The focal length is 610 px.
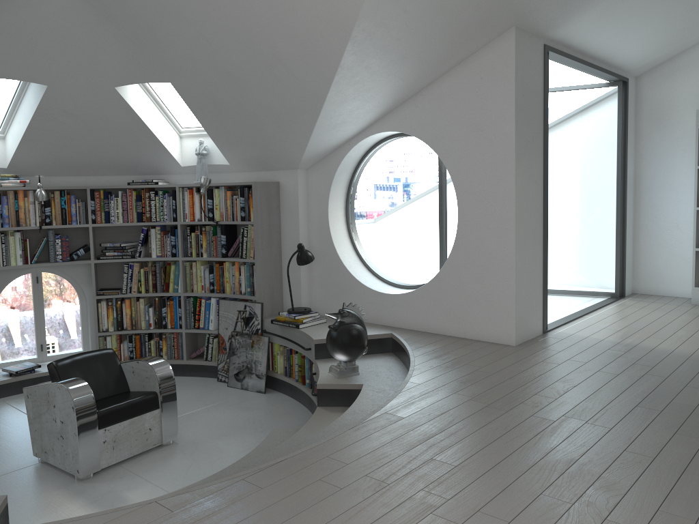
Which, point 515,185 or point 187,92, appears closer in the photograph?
point 515,185

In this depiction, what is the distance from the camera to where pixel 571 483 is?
251 cm

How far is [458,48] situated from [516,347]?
2.34 metres

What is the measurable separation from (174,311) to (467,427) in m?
4.17

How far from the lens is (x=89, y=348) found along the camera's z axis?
6.78 m

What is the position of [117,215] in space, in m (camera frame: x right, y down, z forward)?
(-2.43, -0.30, 6.35)

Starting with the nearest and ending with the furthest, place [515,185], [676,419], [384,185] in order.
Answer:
[676,419] → [515,185] → [384,185]

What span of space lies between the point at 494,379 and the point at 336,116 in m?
2.49

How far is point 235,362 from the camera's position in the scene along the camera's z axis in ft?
19.9

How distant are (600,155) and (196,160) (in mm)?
24455

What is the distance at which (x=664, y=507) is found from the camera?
7.57 ft

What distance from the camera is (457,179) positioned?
4971 millimetres

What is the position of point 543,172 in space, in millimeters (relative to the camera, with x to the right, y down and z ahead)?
(1615, -590, 5030)

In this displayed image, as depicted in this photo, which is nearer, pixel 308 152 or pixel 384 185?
pixel 308 152

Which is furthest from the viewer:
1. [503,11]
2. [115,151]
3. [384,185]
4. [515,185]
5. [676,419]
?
[384,185]

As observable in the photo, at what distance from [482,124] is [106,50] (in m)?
3.16

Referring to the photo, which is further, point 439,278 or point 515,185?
point 439,278

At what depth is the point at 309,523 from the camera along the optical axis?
2.25 metres

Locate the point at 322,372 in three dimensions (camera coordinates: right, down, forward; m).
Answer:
(-0.21, 1.01, 4.76)

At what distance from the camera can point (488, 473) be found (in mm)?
2623

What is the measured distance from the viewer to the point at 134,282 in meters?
6.44

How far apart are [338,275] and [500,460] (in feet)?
11.0

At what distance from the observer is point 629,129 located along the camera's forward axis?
21.9 feet
